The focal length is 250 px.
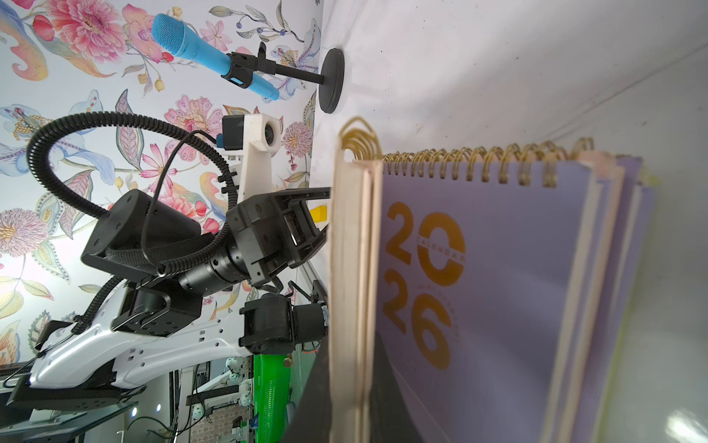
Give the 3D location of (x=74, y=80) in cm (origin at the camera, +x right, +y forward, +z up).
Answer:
(-56.7, 51.4, 25.7)

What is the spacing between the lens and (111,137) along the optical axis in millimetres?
553

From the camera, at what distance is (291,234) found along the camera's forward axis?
0.705 ft

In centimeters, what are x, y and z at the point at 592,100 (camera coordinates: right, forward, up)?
(12.5, 12.6, 5.3)

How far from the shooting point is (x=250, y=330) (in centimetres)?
40.1

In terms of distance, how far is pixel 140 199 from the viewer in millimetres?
196

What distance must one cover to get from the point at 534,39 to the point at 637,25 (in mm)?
48

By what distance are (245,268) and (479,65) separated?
9.87 inches

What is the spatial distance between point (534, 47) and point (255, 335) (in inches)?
17.80

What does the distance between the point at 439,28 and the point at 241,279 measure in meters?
0.288

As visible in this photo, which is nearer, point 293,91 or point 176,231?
point 176,231

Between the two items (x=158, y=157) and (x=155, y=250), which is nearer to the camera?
(x=155, y=250)

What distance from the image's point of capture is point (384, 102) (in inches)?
12.39

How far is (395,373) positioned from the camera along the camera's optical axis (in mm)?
157

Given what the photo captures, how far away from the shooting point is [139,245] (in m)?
0.187

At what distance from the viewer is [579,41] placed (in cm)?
13.2

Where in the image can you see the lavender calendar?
[498, 268]

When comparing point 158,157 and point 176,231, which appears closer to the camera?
point 176,231
